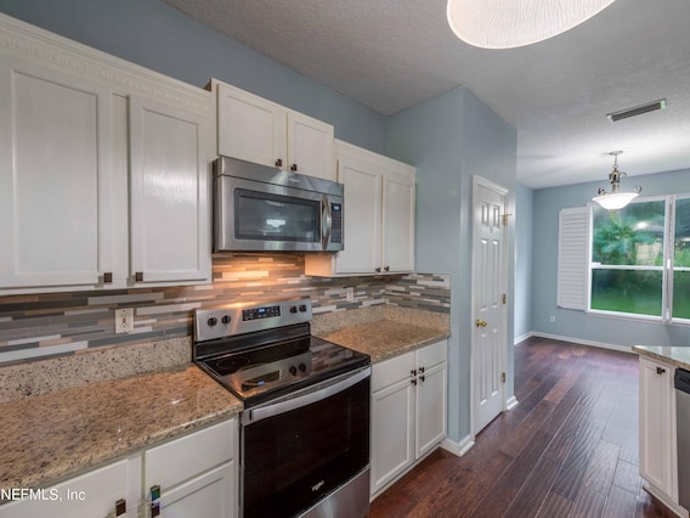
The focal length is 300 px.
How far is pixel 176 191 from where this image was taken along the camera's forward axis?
4.39 feet

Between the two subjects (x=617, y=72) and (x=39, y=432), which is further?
(x=617, y=72)

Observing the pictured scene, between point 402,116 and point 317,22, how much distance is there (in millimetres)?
1211

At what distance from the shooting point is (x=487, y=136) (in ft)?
8.60

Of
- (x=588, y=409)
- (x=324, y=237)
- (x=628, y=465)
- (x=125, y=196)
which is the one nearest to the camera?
(x=125, y=196)

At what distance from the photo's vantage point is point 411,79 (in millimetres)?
2241

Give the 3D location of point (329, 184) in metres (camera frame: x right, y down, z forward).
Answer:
(-0.09, -0.46, 1.84)

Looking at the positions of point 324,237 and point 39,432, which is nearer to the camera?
point 39,432

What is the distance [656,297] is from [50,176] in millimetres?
6783

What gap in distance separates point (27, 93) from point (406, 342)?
2.15m

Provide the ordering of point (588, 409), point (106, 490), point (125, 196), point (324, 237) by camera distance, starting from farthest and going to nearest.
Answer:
point (588, 409) → point (324, 237) → point (125, 196) → point (106, 490)

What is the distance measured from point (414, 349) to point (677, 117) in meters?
3.20

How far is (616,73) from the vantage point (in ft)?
7.00

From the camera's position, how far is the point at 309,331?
209 cm

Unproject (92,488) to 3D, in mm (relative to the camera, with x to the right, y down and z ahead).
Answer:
(-764, 693, 904)

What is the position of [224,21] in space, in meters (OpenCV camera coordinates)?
(-0.69, -1.35, 1.70)

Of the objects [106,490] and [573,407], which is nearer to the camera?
[106,490]

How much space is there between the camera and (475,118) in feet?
8.05

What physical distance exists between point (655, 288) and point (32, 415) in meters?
6.78

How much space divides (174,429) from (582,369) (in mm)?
4931

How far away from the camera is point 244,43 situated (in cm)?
188

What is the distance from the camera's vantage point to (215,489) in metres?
1.15

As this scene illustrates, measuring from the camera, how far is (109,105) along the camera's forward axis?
1173mm
